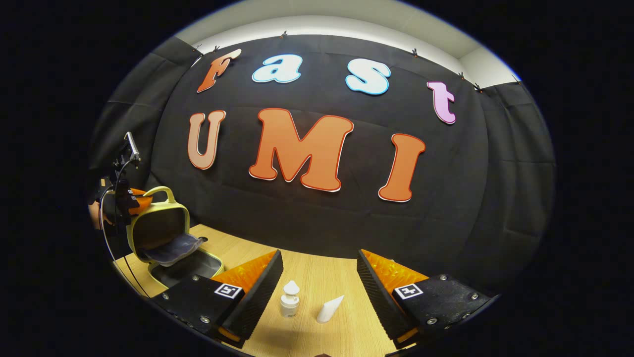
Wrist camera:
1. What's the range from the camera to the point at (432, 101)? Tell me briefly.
19.3 in, roughly.
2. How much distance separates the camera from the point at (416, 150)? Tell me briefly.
The camera is 22.1 in from the point at (416, 150).
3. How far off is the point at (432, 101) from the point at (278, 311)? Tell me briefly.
Straight line: 44.6 in.
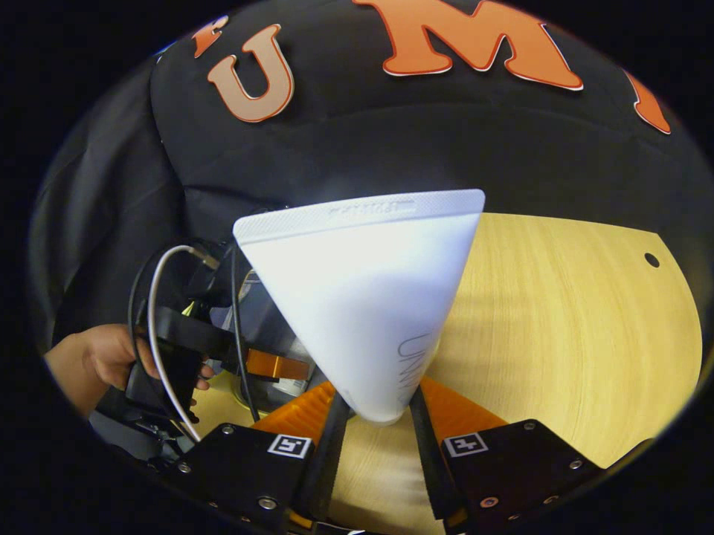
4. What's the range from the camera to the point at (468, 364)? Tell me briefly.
11.8 in, roughly.
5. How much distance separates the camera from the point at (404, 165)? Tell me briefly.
The camera is 20.3 in from the point at (404, 165).
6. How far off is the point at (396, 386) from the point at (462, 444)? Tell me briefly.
Straight line: 1.7 in.
